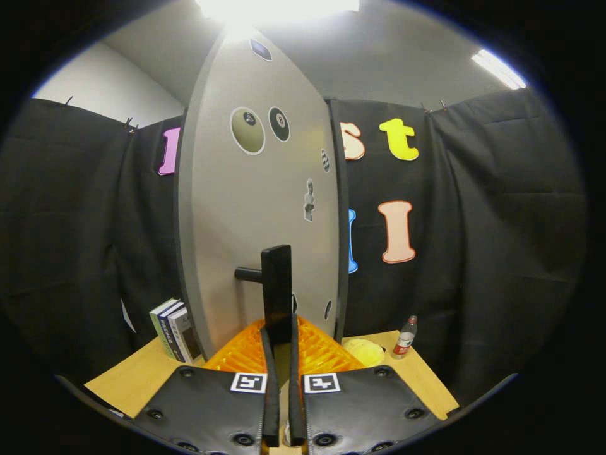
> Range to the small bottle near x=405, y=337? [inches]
Around 22.3 in
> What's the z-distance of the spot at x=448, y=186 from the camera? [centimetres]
Around 76.8 cm
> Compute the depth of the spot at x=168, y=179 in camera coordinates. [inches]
Around 30.1 in
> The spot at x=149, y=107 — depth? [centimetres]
Around 94.9 cm
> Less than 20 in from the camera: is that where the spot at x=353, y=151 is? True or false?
False
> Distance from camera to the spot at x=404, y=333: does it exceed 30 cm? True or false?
True
